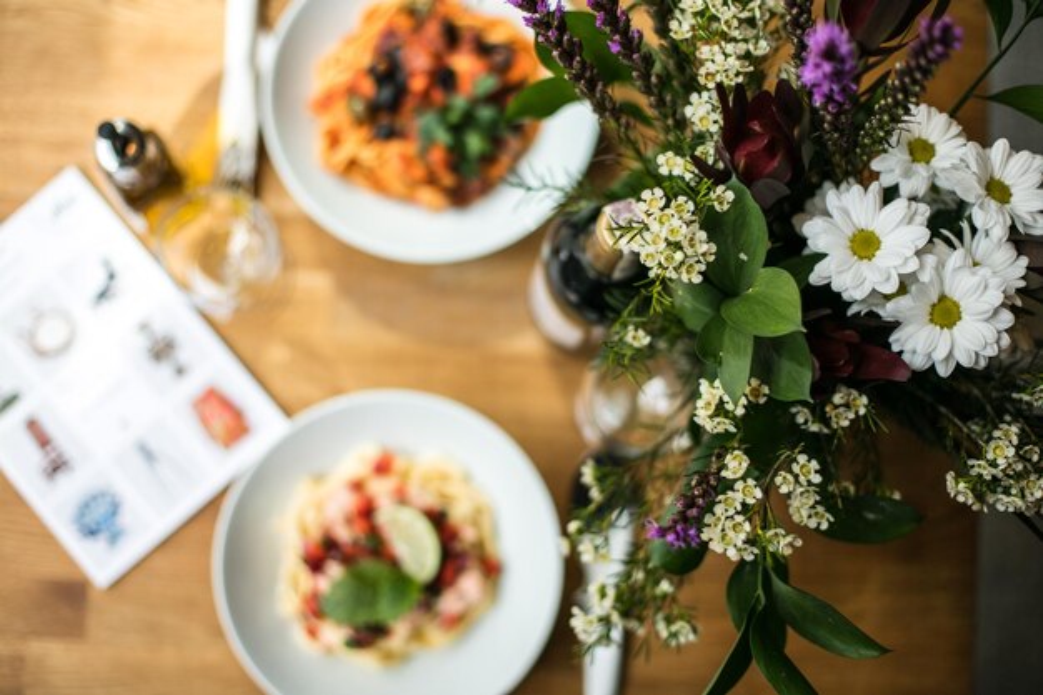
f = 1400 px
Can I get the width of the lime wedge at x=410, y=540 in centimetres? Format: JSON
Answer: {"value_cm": 3.4}
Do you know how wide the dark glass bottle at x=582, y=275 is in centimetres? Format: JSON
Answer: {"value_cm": 6.7}
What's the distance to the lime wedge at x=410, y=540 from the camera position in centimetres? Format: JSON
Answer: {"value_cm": 100.1}
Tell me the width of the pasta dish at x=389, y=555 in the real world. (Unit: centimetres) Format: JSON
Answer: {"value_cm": 16.3}
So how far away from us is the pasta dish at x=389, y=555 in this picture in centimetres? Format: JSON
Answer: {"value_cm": 100.3}
